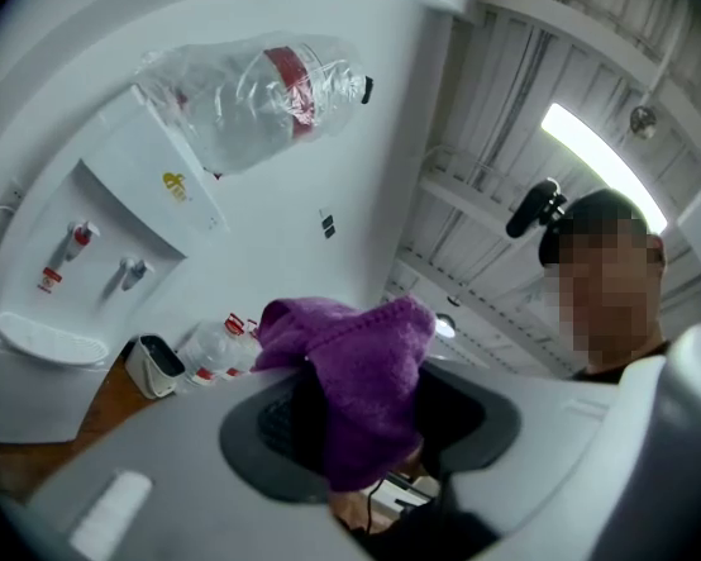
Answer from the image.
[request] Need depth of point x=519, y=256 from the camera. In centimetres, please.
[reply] 194.7
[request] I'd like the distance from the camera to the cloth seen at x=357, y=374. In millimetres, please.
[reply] 87
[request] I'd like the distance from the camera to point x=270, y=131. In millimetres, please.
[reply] 284
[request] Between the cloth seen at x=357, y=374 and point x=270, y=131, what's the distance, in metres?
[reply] 0.409
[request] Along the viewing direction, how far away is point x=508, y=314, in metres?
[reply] 2.832
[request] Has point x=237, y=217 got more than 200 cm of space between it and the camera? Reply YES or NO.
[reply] NO.
